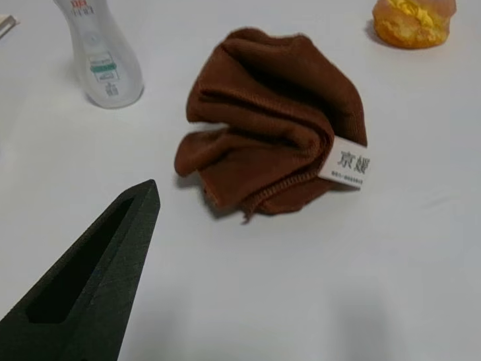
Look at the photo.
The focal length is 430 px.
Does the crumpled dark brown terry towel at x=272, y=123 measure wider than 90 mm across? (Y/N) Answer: Y
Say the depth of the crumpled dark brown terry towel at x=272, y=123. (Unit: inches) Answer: 9.8
